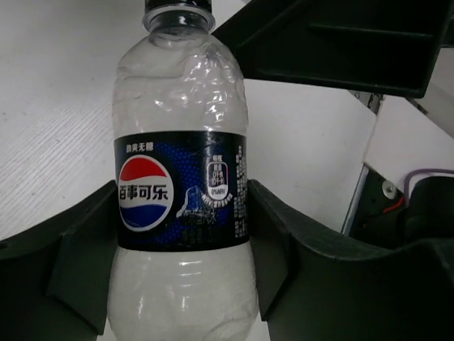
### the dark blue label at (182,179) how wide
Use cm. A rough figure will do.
Something like 5 cm.

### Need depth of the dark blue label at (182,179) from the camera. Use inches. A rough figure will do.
It's 4 in away.

